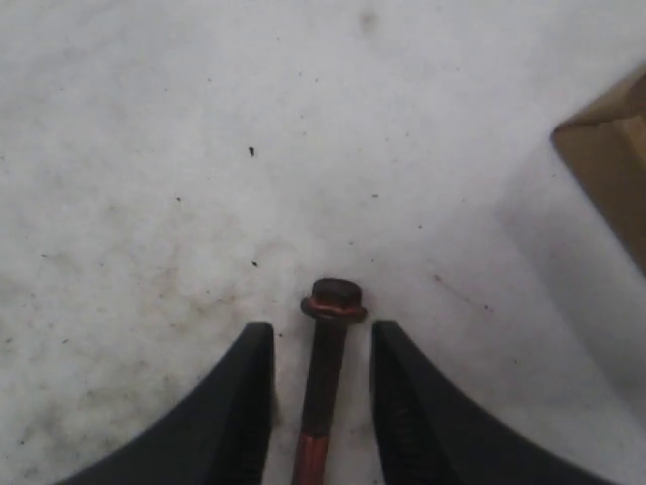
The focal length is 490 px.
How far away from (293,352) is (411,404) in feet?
0.274

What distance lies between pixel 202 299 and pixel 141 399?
38mm

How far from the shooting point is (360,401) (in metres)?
0.164

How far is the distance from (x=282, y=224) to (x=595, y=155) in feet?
0.303

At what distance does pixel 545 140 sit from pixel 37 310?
0.171m

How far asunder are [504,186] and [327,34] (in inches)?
2.94

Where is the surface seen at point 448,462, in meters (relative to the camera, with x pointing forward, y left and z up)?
(0.065, -0.016, -0.031)

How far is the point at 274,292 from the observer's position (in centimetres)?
16.1

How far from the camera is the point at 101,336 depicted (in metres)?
0.161

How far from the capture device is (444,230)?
162 millimetres

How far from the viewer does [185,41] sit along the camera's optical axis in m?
0.157

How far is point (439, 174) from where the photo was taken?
0.161 metres

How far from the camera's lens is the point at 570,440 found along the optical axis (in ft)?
0.544

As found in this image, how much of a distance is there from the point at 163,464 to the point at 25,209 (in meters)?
0.125

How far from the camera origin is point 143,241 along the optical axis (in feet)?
0.524

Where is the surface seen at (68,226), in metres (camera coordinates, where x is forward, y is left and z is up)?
(0.159, 0.081, -0.002)

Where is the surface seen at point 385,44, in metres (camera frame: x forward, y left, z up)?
(0.159, -0.020, 0.056)

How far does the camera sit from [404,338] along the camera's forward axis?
4.18 inches
